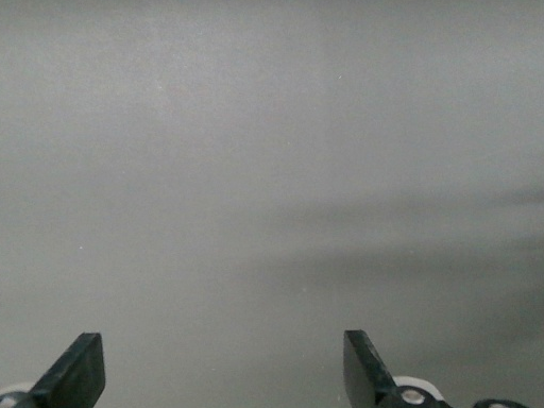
> How much more distant from the viewpoint is pixel (x=418, y=291) than pixel (x=274, y=10)? No need to be exact.
83mm.
> Relative to the camera, is pixel (x=253, y=94) farther off than pixel (x=417, y=351)? True or false?
False.
> I'd like the distance from the camera to pixel (x=30, y=332). No need to be exact.
590mm.
> Say how far pixel (x=417, y=351) is from pixel (x=253, y=94). No need to be exact.
437mm.
> What distance separates pixel (x=239, y=236) from the camera? No need to be exact.
569mm.
